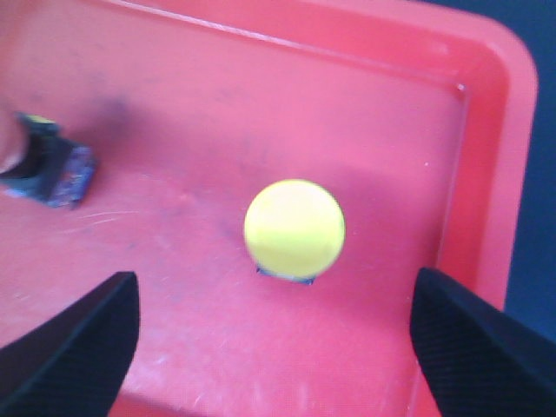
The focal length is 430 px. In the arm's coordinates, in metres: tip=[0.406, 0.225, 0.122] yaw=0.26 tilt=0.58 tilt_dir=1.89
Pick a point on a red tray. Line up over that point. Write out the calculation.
Red tray: pixel (486, 130)
Where the gripper would land: (280, 295)
Error right in the image ≈ 0.112 m
Error up in the image ≈ 0.089 m
Image right, in the arm's axes = (cos(yaw), sin(yaw)) = (cos(0.26), sin(0.26)) = (0.966, 0.257)
Image up, in the arm's axes = (-sin(yaw), cos(yaw)) = (-0.257, 0.966)
Move = error right * image right + error up * image up = 0.112 * (0.966, 0.257) + 0.089 * (-0.257, 0.966) = (0.085, 0.115) m
New position = tip + move = (0.406, 0.225) + (0.085, 0.115) = (0.491, 0.340) m
Distance to move = sqrt(0.085^2 + 0.115^2) = 0.143 m
Lined up before moving (within 0.02 m)? 0.143 >= 0.02, so no
